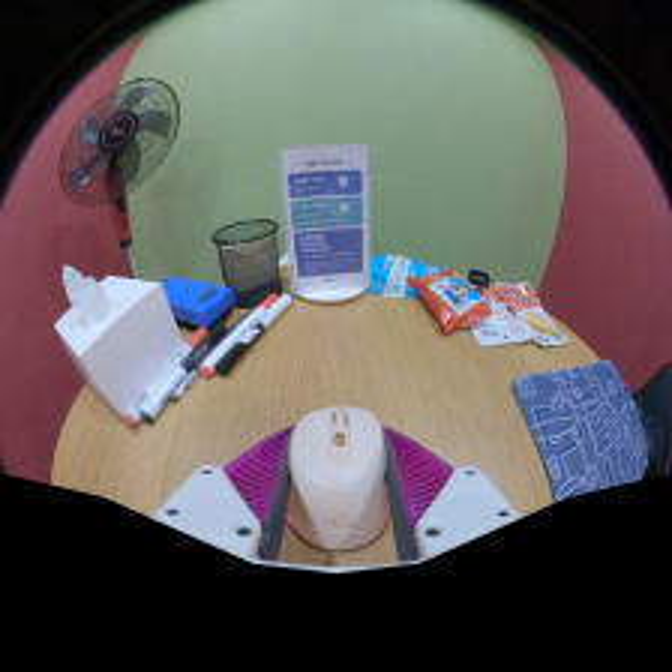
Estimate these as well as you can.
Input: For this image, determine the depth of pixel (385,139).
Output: 80.7cm
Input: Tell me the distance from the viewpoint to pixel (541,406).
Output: 20.5cm
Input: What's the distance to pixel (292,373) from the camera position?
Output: 25.4cm
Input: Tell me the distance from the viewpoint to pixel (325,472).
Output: 10.6cm
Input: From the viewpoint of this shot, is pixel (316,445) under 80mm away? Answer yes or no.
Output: No
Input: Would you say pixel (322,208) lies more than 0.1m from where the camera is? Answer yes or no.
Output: Yes
